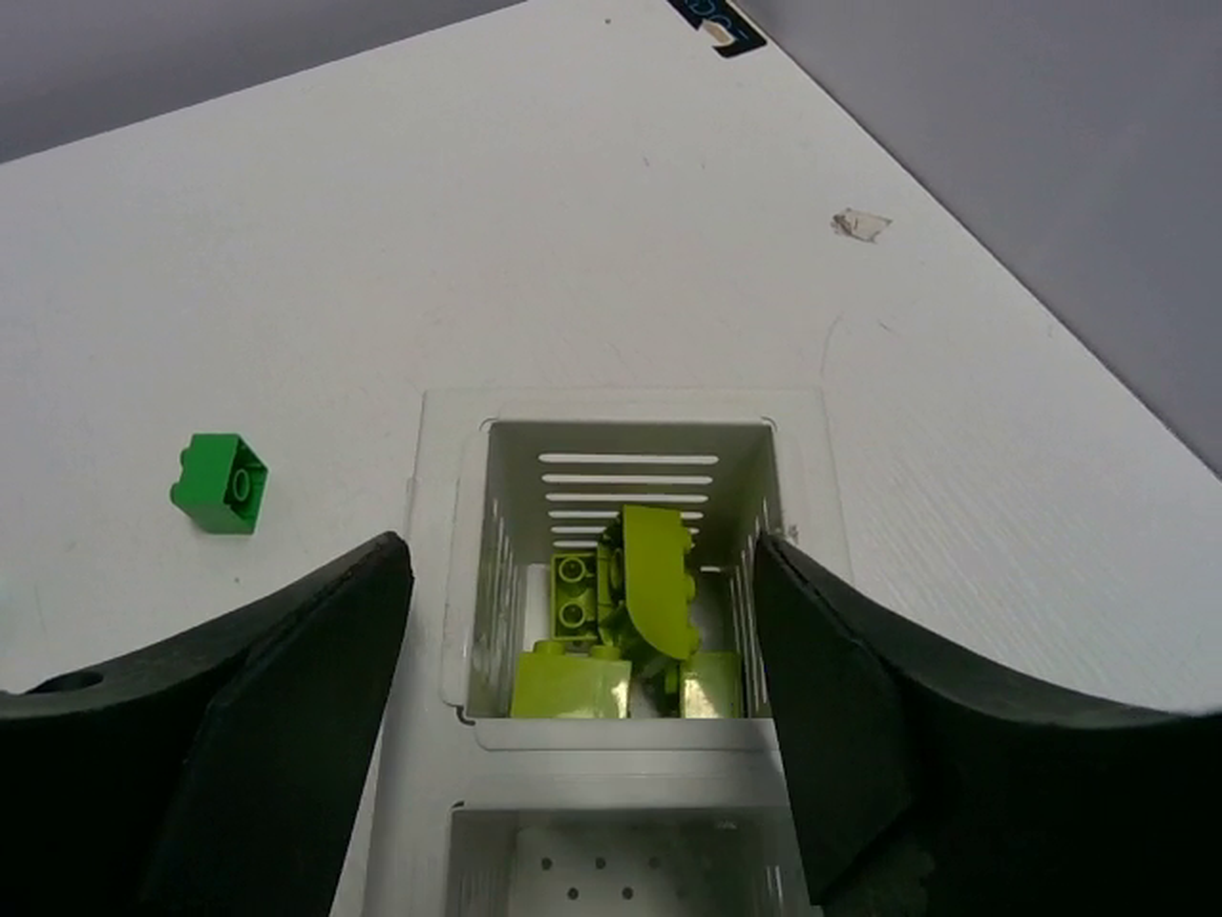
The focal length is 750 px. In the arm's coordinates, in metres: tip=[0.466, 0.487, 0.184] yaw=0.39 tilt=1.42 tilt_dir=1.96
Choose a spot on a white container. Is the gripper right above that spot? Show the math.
White container: pixel (461, 574)
Spot straight below the gripper: (583, 654)
Offset right in the picture ≈ -0.028 m
Offset up in the picture ≈ 0.006 m
Picture right, in the arm's axes = (cos(yaw), sin(yaw)) = (cos(0.39), sin(0.39)) = (0.925, 0.380)
Picture up, in the arm's axes = (-sin(yaw), cos(yaw)) = (-0.380, 0.925)
Move = offset right · picture right + offset up · picture up = -0.028 · (0.925, 0.380) + 0.006 · (-0.380, 0.925) = (-0.028, -0.005) m
Goal = tip + move = (0.466, 0.487) + (-0.028, -0.005) = (0.438, 0.482) m
Distance to move = √((-0.028)² + (-0.005)²) = 0.028 m
Lined up (within 0.02 m)? 0.028 ≥ 0.02, so no
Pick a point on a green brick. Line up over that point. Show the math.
Green brick: pixel (220, 482)
Spot straight below the gripper: (583, 654)
Offset right in the picture ≈ -0.145 m
Offset up in the picture ≈ 0.083 m
Picture right, in the arm's axes = (cos(yaw), sin(yaw)) = (cos(0.39), sin(0.39)) = (0.925, 0.380)
Picture up, in the arm's axes = (-sin(yaw), cos(yaw)) = (-0.380, 0.925)
Move = offset right · picture right + offset up · picture up = -0.145 · (0.925, 0.380) + 0.083 · (-0.380, 0.925) = (-0.166, 0.022) m
Goal = tip + move = (0.466, 0.487) + (-0.166, 0.022) = (0.300, 0.509) m
Distance to move = √((-0.166)² + 0.022²) = 0.167 m
Lined up to begin with (within 0.02 m)? 0.167 ≥ 0.02, so no
